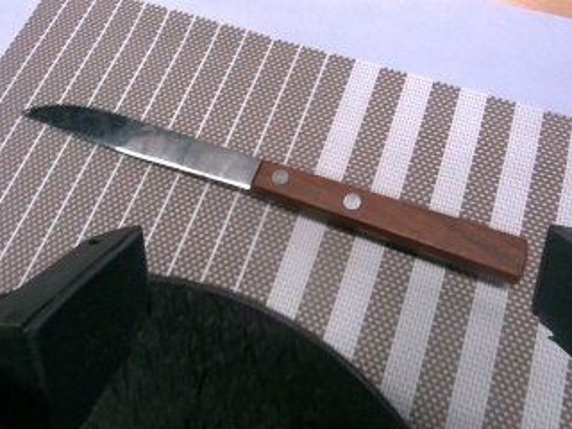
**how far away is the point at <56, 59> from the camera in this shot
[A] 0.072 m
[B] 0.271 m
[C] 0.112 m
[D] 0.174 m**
D

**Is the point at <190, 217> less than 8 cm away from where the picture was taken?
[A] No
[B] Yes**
A

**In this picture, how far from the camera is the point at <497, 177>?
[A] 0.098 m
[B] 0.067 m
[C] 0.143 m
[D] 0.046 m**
C

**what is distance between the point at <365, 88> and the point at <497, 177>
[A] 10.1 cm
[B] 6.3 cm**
B

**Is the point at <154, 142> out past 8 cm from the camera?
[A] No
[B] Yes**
B

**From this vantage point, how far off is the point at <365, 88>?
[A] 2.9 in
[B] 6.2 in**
B

